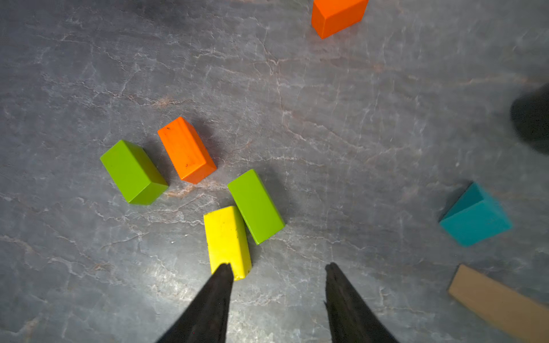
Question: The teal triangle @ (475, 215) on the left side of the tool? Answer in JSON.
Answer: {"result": false}

